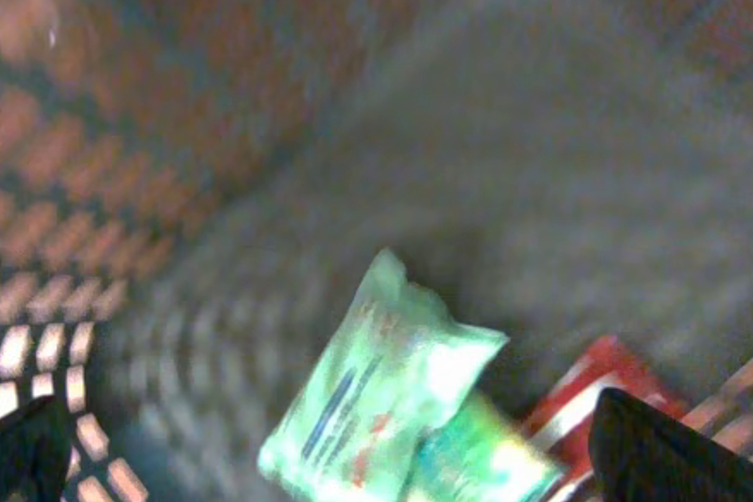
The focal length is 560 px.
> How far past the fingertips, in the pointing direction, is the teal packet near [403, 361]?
14cm
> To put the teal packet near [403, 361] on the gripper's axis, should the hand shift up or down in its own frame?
down
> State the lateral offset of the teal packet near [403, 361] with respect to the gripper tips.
3cm to the right
